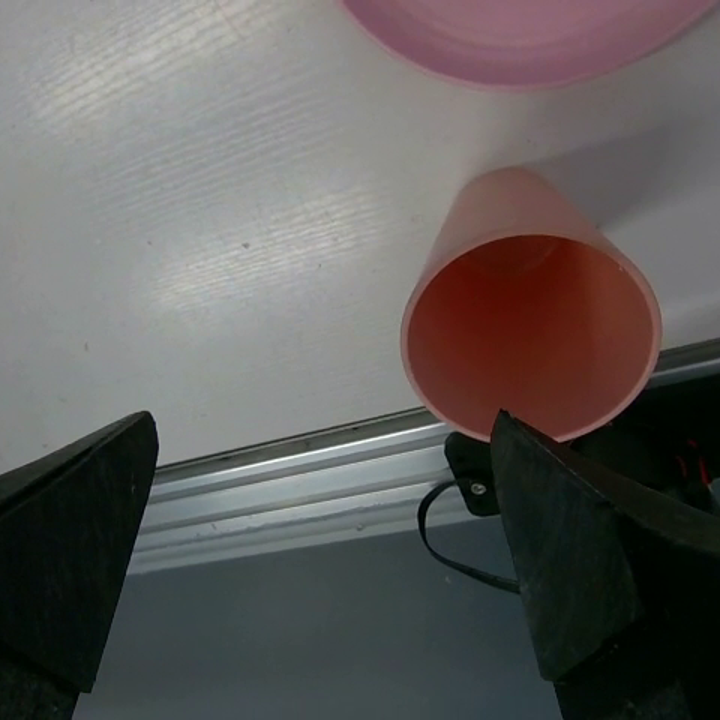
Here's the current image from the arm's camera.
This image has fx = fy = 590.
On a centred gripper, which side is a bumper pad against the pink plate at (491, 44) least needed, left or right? left
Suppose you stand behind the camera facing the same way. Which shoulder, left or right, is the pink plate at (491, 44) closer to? right
